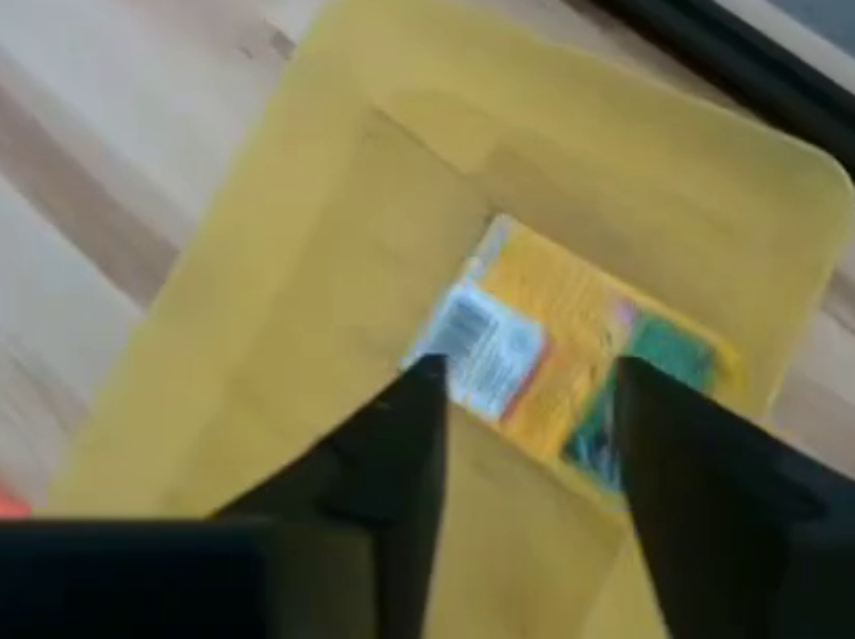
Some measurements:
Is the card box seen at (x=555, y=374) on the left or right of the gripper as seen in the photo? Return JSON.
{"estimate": "right"}
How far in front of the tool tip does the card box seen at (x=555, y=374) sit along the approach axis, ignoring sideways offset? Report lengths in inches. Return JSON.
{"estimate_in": 5.1}
